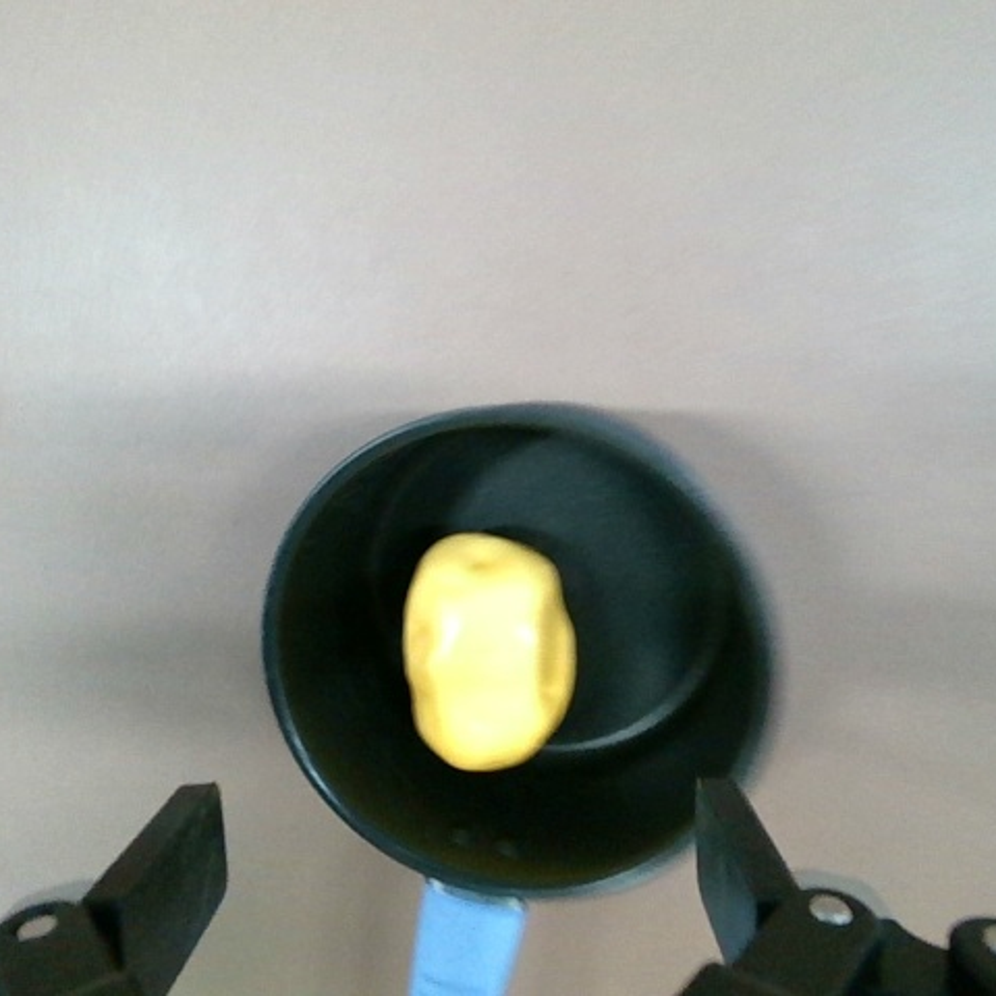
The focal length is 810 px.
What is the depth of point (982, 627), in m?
0.316
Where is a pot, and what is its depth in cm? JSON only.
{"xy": [698, 623], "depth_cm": 32.4}
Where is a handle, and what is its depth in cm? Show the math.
Location: (463, 947)
Edges: (415, 936), (517, 955)
Span in the image = √((517 - 415)² + (955 - 936)²) = 104 px
True span ≈ 3.7 cm
Depth = focal length · true span / span in the image = 810 · 3.7 / 104 = 28.8 cm
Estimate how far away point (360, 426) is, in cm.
34.1
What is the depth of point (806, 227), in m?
0.297
